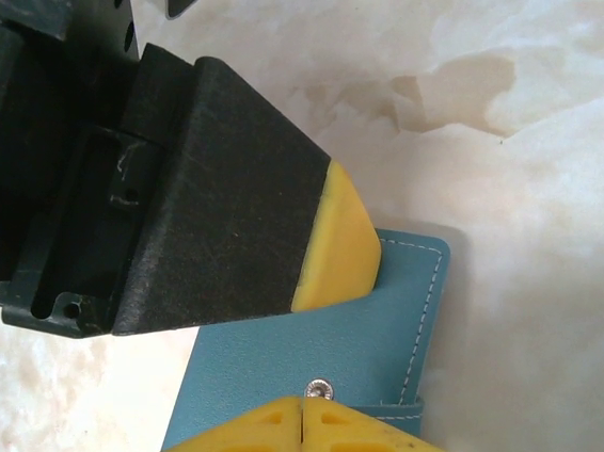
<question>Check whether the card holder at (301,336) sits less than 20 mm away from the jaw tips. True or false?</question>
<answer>false</answer>
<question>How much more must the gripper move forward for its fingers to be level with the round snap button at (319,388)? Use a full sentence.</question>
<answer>The forward distance from the fingertips along the approach axis to the round snap button at (319,388) is 2.1 cm.</answer>
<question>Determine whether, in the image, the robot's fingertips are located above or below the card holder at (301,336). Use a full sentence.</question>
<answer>In the image, the robot's fingertips are below the card holder at (301,336).</answer>
